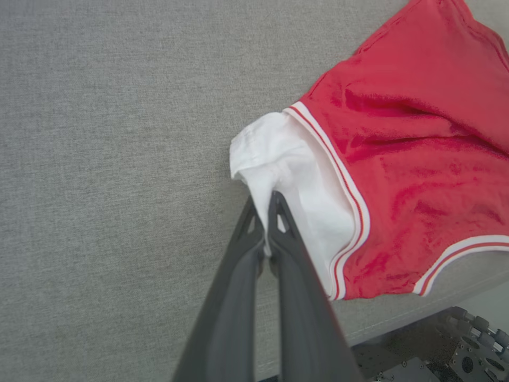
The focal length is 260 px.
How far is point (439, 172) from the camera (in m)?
0.23
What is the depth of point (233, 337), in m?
0.06
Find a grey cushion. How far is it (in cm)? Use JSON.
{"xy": [90, 97], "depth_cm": 17.8}
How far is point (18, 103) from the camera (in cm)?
16.7
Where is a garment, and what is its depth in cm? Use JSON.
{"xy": [427, 157], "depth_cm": 22.6}
